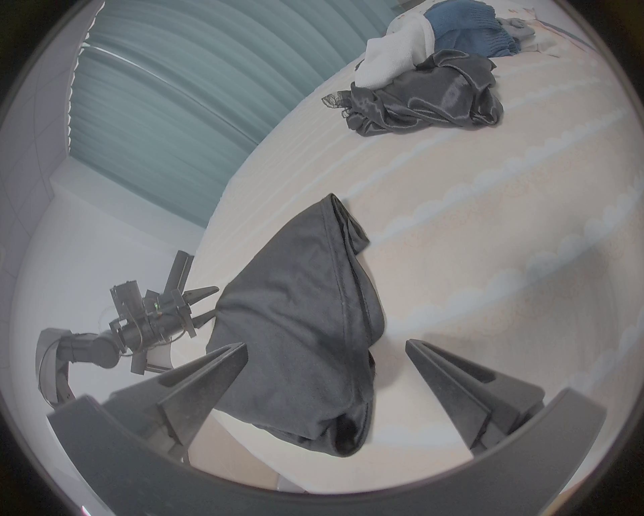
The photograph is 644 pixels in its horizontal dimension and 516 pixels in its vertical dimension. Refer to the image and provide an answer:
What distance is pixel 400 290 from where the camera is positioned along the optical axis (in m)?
0.121

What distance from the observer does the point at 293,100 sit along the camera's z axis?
1060 mm

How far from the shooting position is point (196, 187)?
1.684 metres

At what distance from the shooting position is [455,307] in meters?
0.091

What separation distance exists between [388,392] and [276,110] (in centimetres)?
169.0

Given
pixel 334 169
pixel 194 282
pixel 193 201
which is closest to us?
pixel 334 169

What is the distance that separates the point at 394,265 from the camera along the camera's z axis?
132mm

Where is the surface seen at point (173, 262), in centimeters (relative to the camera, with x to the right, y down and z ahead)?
(-194.5, 6.1, 186.7)

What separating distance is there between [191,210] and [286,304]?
8.506 feet

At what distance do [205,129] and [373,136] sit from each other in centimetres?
174.5

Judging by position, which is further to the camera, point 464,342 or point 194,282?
point 194,282

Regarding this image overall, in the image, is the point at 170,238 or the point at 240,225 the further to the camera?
the point at 170,238

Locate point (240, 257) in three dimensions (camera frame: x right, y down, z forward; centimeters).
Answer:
(-17.9, -0.1, 36.6)

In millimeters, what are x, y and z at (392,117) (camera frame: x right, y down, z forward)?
(90, -178, 172)

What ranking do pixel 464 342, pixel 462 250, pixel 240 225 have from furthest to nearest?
pixel 240 225
pixel 462 250
pixel 464 342

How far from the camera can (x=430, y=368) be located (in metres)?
0.064

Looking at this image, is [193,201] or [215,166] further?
[193,201]

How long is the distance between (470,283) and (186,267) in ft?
8.883

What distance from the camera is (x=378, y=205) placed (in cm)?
16.5

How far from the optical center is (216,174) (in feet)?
5.218

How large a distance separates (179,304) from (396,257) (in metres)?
0.355

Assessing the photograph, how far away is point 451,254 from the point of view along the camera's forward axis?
0.340 feet

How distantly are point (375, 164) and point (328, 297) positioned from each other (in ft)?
0.531
